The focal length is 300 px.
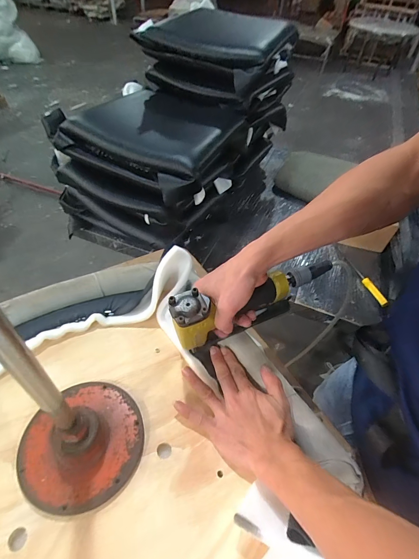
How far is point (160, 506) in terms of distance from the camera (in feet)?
1.141

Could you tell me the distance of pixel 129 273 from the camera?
559 millimetres

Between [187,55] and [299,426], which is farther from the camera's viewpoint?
[187,55]

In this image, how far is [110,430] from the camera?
1.285 feet

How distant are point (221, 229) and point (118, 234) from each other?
0.398 meters

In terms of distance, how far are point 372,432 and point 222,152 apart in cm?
85.2

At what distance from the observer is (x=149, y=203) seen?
2.873ft

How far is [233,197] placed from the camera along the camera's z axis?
1.382 metres

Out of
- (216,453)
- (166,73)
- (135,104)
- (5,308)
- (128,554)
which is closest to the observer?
(128,554)

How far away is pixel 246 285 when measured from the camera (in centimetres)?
38.1

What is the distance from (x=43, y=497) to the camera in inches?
13.30

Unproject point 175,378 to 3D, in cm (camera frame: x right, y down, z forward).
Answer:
(-5.0, 14.6, 44.9)

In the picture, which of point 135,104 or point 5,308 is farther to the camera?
point 135,104

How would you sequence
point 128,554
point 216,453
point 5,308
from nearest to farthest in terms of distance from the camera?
point 128,554 → point 216,453 → point 5,308

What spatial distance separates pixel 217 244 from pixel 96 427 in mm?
884

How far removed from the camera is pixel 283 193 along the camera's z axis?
1.459 m

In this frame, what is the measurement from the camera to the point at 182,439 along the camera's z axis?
398 millimetres

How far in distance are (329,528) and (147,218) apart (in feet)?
2.728

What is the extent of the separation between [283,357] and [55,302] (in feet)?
4.822

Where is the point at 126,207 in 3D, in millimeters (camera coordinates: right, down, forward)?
(-256, -222, 917)

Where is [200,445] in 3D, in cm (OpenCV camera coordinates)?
(-1.2, 21.4, 39.4)

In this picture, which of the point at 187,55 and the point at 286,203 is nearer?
the point at 187,55

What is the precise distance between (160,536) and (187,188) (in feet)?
2.344
